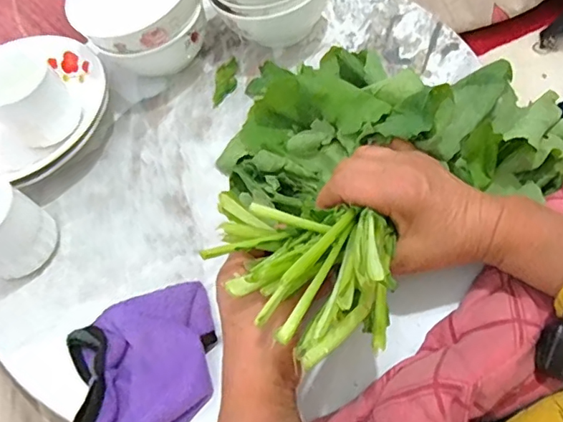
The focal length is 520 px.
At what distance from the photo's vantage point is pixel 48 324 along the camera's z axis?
45.3cm

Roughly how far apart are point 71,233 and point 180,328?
0.158m

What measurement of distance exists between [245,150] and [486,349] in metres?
0.262

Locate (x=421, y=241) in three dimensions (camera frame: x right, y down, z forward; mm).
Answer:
(92, 20, 333)

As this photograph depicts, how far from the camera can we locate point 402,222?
337mm

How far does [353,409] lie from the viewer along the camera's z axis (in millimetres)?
338

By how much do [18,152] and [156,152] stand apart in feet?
0.423

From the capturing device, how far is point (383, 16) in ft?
1.763

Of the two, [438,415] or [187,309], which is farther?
[187,309]

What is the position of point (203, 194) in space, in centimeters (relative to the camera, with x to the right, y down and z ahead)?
(-6.6, -1.5, 47.7)

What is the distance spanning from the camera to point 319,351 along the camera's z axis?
27.5 cm

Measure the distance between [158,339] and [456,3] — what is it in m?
0.487

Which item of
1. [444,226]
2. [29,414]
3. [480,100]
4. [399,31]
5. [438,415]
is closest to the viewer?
[438,415]

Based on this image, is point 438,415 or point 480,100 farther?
point 480,100

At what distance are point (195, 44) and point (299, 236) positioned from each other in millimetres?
268

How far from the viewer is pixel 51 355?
0.432 m

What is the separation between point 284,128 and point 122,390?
24.3 cm

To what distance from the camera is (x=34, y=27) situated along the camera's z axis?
600 millimetres

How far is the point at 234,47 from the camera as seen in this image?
57.0 centimetres

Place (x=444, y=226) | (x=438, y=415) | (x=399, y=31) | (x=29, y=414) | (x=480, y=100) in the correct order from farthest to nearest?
(x=399, y=31) > (x=29, y=414) > (x=480, y=100) > (x=444, y=226) > (x=438, y=415)

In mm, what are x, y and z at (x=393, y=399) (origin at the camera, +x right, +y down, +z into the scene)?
(71, 118, 323)

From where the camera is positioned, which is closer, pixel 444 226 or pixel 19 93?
pixel 444 226

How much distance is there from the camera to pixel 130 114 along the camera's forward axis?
54.4 centimetres
